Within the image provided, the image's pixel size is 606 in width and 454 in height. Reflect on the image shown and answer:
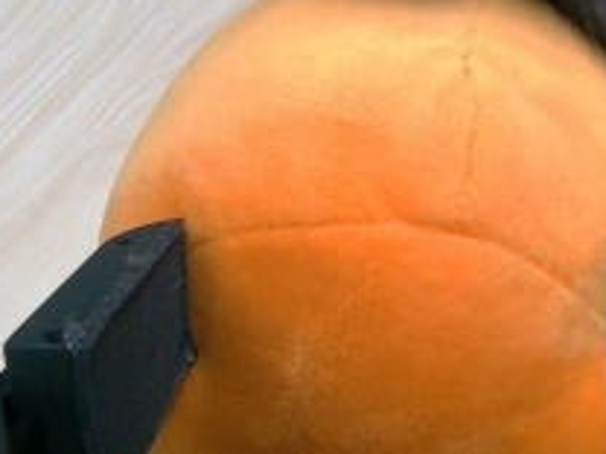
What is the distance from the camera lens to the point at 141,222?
3.77 inches

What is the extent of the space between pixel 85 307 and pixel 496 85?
2.27 inches

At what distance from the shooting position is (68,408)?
64 mm

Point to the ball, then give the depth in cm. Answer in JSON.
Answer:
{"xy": [418, 161], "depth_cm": 8.2}

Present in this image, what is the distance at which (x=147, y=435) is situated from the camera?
0.258ft

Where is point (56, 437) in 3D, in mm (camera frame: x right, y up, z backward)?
(-24, -21, -65)

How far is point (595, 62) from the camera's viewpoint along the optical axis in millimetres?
89

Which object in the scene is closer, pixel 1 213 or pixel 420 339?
pixel 420 339

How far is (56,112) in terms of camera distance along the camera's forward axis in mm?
246

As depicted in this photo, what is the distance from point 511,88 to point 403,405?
4.5 cm

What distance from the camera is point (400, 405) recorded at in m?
0.084

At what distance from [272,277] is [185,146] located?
0.023 m

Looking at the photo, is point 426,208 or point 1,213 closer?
point 426,208

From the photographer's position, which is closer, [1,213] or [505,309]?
[505,309]

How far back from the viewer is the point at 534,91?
0.083 meters

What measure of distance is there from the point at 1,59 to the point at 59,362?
0.805 feet

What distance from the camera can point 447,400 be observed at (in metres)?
0.083

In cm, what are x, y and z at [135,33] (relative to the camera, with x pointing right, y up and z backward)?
(-7.0, 8.2, -27.2)
